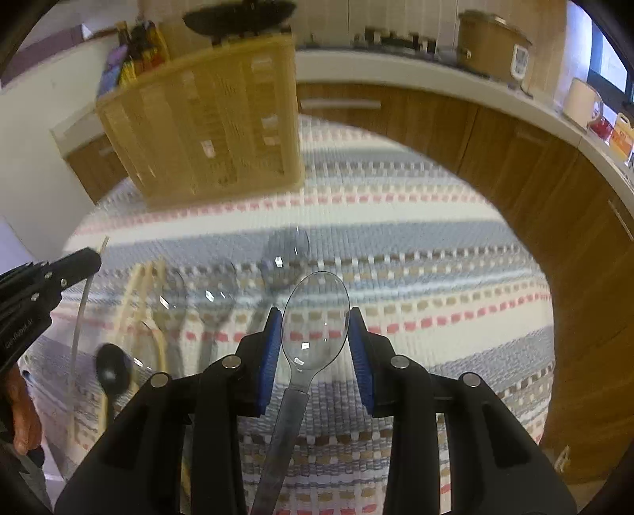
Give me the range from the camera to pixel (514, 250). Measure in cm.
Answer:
Pixel (514, 250) sits about 18.5 centimetres away.
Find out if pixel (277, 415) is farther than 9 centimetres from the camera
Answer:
yep
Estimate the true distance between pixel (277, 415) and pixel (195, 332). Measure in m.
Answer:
~0.082 metres
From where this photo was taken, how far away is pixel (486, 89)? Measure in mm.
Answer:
I'd estimate 299 millimetres.
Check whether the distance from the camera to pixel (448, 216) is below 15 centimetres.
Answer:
nope
